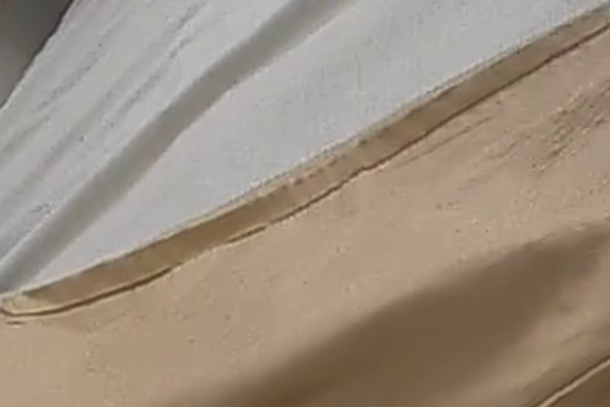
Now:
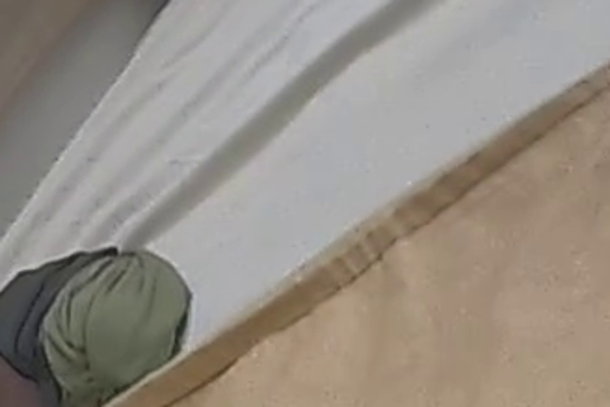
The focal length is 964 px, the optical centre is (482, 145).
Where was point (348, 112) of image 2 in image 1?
[218, 147]
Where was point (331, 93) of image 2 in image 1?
[202, 129]
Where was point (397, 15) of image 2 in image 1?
[270, 45]
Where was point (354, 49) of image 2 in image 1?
[226, 82]
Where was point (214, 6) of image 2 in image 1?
[91, 46]
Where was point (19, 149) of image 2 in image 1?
out of view
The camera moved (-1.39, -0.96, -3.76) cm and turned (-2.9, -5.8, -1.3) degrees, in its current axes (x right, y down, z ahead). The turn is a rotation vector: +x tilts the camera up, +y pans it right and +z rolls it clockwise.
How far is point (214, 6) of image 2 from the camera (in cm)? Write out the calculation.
Same point in image 1: (91, 46)
Lens distortion: too large to triangulate
Depth ≈ 109.2 cm
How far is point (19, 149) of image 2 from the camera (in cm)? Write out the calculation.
Same point in image 1: out of view, so can't triangulate
Depth ≈ 113.9 cm
